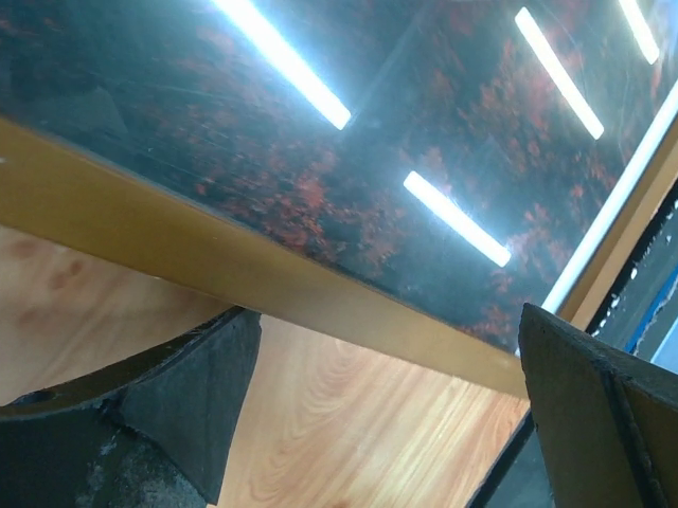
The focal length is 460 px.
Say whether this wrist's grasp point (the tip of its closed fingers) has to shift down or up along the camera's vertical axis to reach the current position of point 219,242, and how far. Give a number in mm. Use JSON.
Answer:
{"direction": "up", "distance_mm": 22}

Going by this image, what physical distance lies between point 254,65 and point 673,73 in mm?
230

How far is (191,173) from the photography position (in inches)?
5.25

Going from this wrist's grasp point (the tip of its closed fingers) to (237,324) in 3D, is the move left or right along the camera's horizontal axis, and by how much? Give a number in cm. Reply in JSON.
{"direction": "left", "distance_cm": 4.4}

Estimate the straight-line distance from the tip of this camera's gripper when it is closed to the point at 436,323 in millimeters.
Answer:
63

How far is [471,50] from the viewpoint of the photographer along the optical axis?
16.4 cm

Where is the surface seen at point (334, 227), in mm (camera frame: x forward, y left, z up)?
(161, 1, 9)

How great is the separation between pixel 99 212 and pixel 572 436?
129 mm

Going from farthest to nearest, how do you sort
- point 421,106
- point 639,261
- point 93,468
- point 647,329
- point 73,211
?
1. point 647,329
2. point 639,261
3. point 421,106
4. point 73,211
5. point 93,468

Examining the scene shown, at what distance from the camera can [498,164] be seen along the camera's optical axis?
7.46 inches

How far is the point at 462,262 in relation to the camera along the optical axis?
0.198 meters

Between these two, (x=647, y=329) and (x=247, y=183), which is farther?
(x=647, y=329)

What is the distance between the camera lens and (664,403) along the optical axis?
66 mm

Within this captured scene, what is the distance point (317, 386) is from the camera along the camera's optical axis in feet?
0.605

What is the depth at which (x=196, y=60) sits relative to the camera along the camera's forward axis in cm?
12.5

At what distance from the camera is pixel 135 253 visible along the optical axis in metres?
0.131

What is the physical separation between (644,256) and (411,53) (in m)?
0.249

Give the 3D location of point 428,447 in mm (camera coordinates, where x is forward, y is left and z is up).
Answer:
(241, -48, -104)

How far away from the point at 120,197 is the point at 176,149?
0.019 metres

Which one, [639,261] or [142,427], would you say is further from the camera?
[639,261]

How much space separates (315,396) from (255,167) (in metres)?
0.096

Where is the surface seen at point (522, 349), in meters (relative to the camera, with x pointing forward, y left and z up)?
(0.137, -0.057, -0.030)

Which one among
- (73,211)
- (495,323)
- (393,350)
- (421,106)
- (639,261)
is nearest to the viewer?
(73,211)

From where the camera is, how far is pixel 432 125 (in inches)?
6.58

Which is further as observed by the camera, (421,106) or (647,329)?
(647,329)

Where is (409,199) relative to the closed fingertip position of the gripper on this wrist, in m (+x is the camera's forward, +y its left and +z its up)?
(0.025, -0.011, 0.040)

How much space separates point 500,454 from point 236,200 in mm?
249
